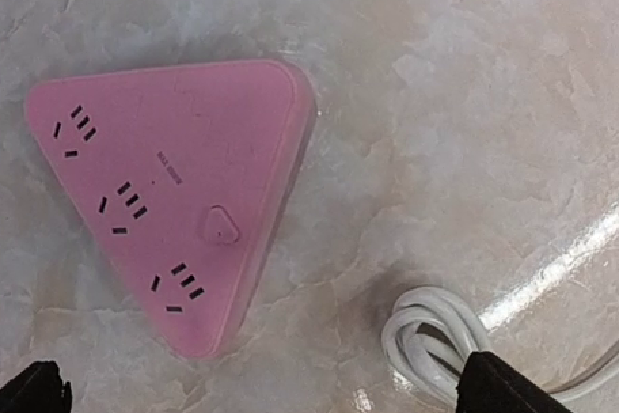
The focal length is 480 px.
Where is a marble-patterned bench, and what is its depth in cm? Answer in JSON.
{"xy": [471, 69], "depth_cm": 21.9}
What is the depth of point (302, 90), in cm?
18.6
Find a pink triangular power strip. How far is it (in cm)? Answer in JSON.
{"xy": [175, 199], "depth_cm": 19.5}
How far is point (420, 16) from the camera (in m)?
0.223
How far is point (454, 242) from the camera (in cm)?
21.6
